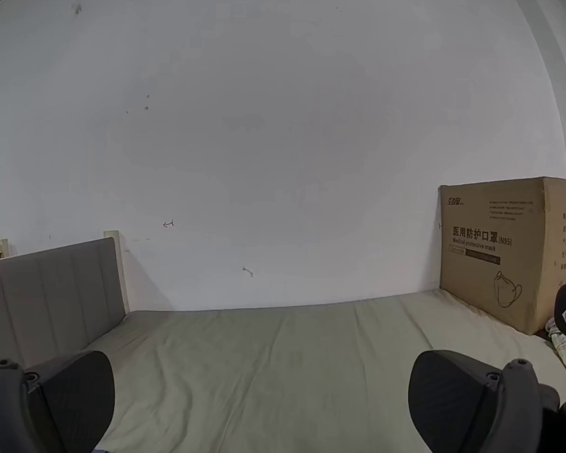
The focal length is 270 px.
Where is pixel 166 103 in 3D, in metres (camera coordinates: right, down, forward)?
(-0.513, -0.553, 1.034)

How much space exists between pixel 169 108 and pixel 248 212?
1.935 ft

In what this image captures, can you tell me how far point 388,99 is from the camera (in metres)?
1.093

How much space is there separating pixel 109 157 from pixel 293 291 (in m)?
1.040

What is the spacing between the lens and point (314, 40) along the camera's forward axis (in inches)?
41.57

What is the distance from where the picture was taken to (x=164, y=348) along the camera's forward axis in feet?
2.427

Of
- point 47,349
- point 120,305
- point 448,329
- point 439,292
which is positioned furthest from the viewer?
point 439,292

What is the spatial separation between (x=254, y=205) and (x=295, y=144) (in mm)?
309

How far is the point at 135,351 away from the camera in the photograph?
0.706 meters

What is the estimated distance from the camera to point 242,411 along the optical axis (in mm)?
470

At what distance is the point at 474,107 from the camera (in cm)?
111.5

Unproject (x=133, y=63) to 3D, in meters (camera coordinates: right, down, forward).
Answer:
(-0.710, -0.805, 1.001)

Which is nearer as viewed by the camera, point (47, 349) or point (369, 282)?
point (47, 349)

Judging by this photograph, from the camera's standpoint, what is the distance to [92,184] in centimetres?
102.9

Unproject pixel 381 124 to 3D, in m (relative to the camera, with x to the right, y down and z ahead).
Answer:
(0.447, -0.454, 1.101)

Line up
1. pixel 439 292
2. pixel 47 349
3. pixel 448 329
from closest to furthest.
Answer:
1. pixel 47 349
2. pixel 448 329
3. pixel 439 292

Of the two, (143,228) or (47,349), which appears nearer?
(47,349)

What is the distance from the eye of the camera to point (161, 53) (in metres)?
1.010

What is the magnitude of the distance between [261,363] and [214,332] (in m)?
0.279

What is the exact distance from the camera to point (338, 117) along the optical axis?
1.089 m

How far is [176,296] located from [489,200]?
1343 mm

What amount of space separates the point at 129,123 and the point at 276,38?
78.9 centimetres

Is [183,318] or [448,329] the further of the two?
[183,318]
